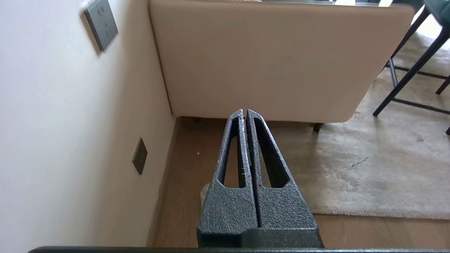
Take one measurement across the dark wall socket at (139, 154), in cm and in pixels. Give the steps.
Actual size ≈ 8.6 cm
Opposite edges: (136, 170), (143, 142)
Apparent size = √((143 − 136)² + (170 − 142)²) = 29 px
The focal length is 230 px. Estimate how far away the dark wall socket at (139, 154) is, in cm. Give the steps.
Depth = focal length × actual size ÷ apparent size = 230 × 8.6 ÷ 29 = 68.2 cm
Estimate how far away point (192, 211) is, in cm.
95.4
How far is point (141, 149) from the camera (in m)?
0.685
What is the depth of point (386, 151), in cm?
115.9
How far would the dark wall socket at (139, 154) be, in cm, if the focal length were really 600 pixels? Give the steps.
Depth = focal length × actual size ÷ apparent size = 600 × 8.6 ÷ 29 = 177.9 cm
